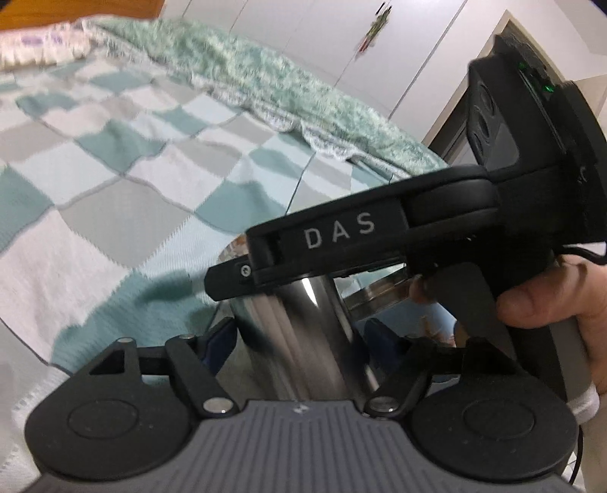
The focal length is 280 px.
- What's the camera depth reading for the point at column 261, row 230? I need it in millimetres. Digits only.
= 79
- Camera-to-cup at column 300, row 334 range? I need it in millimetres. Digits only.
= 109
- What's the camera's distance to the fluffy green throw at column 285, row 87? I need it in millimetres. Digits only.
= 750
- Where along the depth axis is the point at column 223, row 284, counting from the camera? I need it in millimetres. Digits only.
= 115
- What's the z-distance of the point at column 283, row 170 from the camera? I need it in millimetres. Digits only.
= 445
- what depth is the point at column 472, row 203 at
I need it in millimetres. Digits only.
= 64
- Range to the point at column 434, row 149? I need it in millimetres. Digits only.
= 3048
